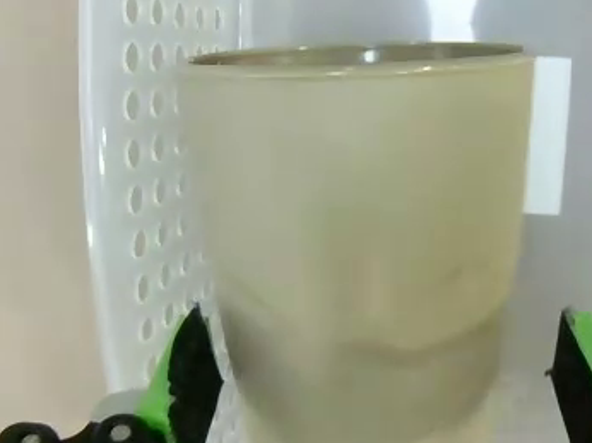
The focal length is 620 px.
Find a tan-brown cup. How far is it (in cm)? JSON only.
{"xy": [358, 171], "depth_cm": 10.9}
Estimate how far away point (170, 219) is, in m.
0.162
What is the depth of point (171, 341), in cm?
11.9
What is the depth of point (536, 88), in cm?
20.5
